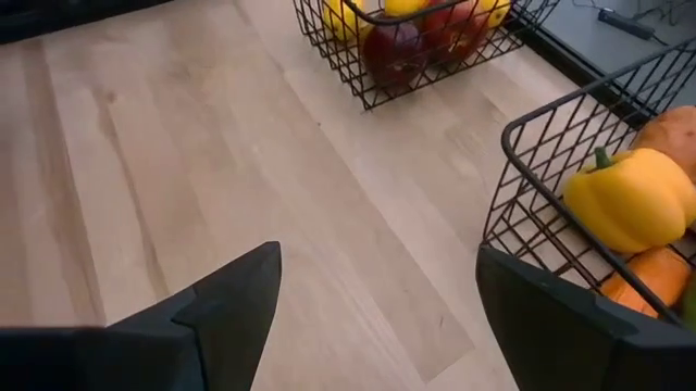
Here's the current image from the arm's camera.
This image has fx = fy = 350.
Estimate the distance from the fingertips to the yellow pepper at column 629, row 196. I need it in centimeters.
That's about 25.5 cm.
